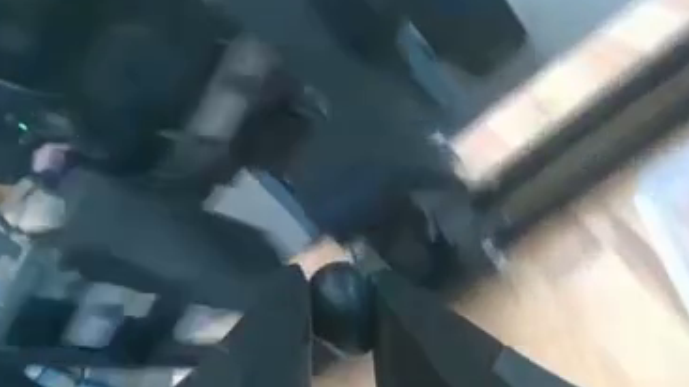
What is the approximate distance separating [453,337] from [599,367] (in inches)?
14.01

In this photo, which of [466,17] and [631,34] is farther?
[466,17]

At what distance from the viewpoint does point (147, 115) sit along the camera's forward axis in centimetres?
16.9

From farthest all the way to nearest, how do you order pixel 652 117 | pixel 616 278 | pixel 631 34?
pixel 631 34, pixel 652 117, pixel 616 278

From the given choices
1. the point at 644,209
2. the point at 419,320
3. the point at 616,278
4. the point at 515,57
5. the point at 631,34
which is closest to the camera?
the point at 419,320

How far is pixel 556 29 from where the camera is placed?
2.437 m

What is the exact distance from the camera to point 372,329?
106mm

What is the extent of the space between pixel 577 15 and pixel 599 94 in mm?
2060

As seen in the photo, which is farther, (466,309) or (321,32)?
(466,309)

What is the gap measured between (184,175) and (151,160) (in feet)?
0.035

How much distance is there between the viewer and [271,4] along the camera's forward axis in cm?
13.9

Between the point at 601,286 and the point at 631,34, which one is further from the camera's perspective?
the point at 631,34

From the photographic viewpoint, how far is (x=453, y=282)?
51.6cm

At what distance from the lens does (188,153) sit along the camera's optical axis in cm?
17.4

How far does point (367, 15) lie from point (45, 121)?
9.4 centimetres

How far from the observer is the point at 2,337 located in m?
0.168

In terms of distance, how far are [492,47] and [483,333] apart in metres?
2.628

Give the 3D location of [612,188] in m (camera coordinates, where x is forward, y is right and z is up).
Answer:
(0.487, 0.206, 0.004)

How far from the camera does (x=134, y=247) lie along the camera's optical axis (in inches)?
6.12

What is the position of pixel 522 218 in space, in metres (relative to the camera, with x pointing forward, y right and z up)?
(0.514, 0.145, -0.021)

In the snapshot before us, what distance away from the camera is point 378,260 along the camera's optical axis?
0.512 m

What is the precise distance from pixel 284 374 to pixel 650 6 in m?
0.640

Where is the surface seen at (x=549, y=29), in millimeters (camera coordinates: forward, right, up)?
(2469, 798, 647)
